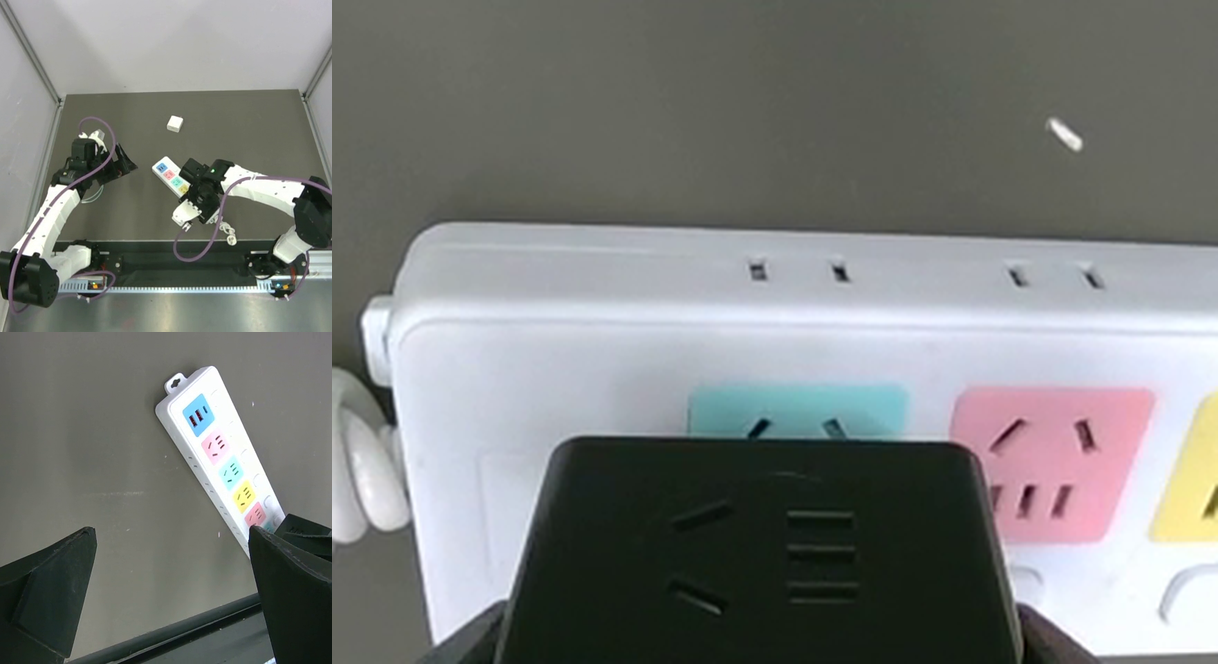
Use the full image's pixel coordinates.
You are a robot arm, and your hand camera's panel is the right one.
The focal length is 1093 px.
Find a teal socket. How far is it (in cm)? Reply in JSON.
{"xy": [793, 409], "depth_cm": 17.0}
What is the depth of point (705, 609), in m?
0.118
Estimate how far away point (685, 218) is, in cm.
17.9
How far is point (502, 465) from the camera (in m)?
0.171
